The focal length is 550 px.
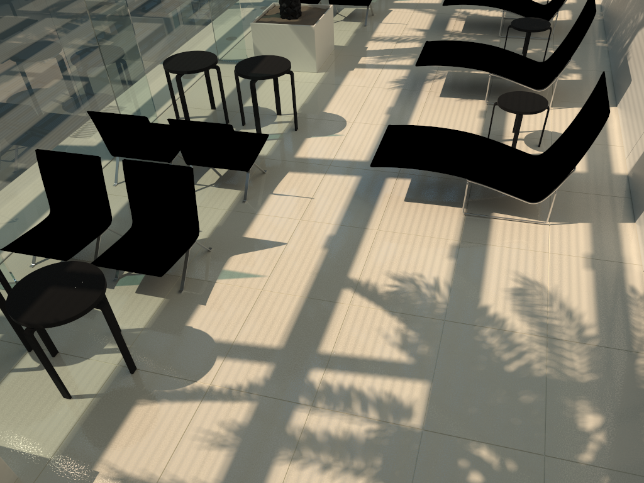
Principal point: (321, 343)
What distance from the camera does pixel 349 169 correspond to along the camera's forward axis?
636 cm

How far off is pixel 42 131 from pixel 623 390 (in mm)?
5893

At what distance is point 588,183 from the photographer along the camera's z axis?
5.94 meters

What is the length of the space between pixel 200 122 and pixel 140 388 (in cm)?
280

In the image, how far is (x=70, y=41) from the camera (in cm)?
578

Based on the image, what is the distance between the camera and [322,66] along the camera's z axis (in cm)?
851

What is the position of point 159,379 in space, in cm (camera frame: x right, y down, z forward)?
(-127, 28, 430)

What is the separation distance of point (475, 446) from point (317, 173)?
3873mm

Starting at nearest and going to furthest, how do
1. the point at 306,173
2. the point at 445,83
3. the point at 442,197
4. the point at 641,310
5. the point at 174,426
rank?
the point at 174,426 → the point at 641,310 → the point at 442,197 → the point at 306,173 → the point at 445,83

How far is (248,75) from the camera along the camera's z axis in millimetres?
6433

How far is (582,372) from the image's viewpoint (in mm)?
4161

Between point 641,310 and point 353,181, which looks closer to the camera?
point 641,310

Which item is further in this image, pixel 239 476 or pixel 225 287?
pixel 225 287

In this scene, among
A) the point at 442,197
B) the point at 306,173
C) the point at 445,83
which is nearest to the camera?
the point at 442,197

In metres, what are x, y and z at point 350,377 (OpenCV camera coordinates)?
(0.22, 0.26, 4.23)

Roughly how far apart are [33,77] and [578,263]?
18.2ft

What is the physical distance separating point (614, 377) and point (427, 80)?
5656 millimetres

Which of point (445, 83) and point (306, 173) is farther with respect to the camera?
point (445, 83)

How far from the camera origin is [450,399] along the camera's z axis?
4.05 metres

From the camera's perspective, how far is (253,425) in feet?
13.0

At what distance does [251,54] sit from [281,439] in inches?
297

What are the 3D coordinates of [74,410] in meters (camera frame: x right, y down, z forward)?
(-1.86, 0.51, 4.12)

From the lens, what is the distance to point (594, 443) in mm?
3740
